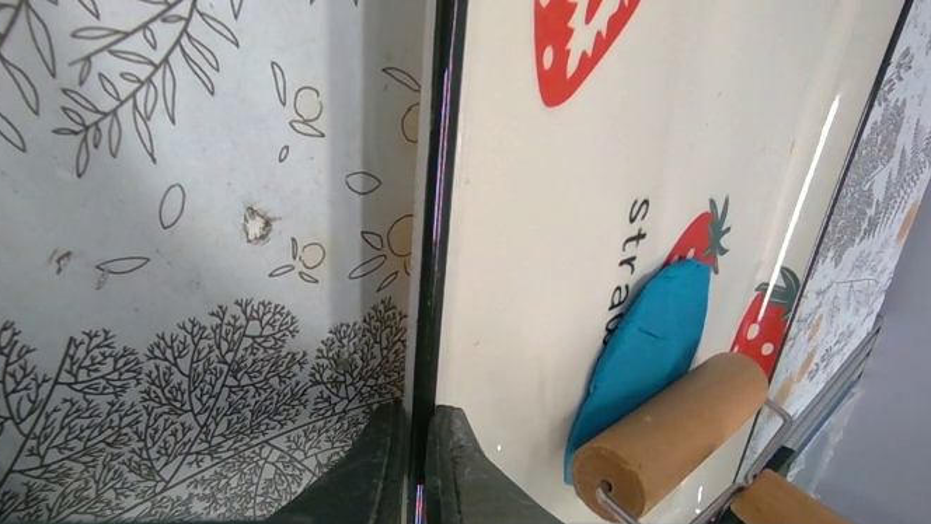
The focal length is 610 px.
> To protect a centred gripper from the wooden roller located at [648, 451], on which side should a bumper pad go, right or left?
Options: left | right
right
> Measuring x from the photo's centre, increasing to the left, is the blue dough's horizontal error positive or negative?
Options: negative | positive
negative
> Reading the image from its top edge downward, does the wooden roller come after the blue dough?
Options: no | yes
yes
